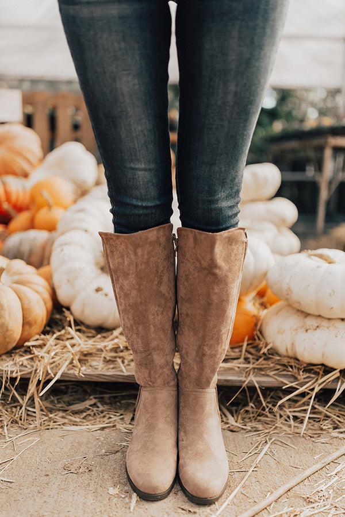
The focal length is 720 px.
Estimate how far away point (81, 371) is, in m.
1.395
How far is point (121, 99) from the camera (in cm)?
104.9
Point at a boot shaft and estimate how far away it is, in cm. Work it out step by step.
Position in the image: (145, 298)
Endpoints: (137, 232), (157, 386)
Span in the image = √((157 − 137)² + (386 − 232)²) = 155 px
Actual span ≈ 25.4 cm
Distance from the camera = focal length × actual span ÷ span in the image = 720 × 25.4 ÷ 155 = 118.0 cm
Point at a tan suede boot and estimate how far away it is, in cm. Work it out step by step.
Position in the image: (204, 352)
Endpoints: (198, 501), (209, 235)
Span in the image = √((209 − 198)² + (501 − 235)²) = 266 px
Actual span ≈ 43.5 cm
Distance from the camera = focal length × actual span ÷ span in the image = 720 × 43.5 ÷ 266 = 117.7 cm
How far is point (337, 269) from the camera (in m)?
1.428
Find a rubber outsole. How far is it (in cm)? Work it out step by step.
Position in the image: (150, 495)
Endpoints: (130, 487), (168, 494)
Span in the image = √((168 − 130)² + (494 − 487)²) = 39 px
Actual span ≈ 6.1 cm
Distance from the camera = focal length × actual span ÷ span in the image = 720 × 6.1 ÷ 39 = 112.6 cm
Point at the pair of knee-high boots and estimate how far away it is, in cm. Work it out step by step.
Position in the image: (156, 343)
Endpoints: (169, 224), (195, 502)
Span in the image = √((195 − 169)² + (502 − 224)²) = 279 px
Actual span ≈ 45.7 cm
Distance from the camera = focal length × actual span ÷ span in the image = 720 × 45.7 ÷ 279 = 117.9 cm
